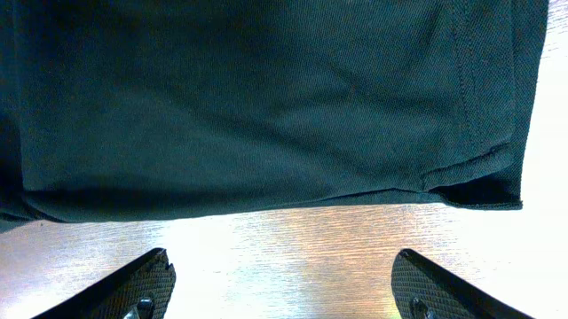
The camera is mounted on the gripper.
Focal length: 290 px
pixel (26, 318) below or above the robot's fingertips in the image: below
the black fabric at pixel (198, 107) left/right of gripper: left
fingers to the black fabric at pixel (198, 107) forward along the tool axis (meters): 0.098
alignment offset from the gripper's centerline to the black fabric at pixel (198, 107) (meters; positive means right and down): [-0.050, -0.027]
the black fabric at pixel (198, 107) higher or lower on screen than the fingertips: higher
